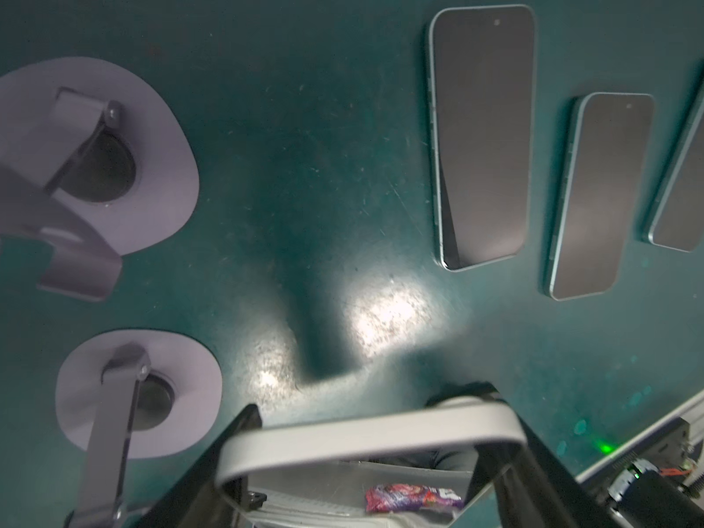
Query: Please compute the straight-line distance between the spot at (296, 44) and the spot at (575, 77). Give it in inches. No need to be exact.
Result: 7 in
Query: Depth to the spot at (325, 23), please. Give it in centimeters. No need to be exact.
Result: 15 cm
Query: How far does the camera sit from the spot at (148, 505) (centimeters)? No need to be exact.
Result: 20 cm
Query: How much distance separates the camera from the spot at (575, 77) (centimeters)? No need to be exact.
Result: 19 cm
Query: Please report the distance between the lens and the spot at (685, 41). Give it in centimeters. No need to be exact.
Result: 20 cm
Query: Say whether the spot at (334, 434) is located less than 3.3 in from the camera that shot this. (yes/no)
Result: yes
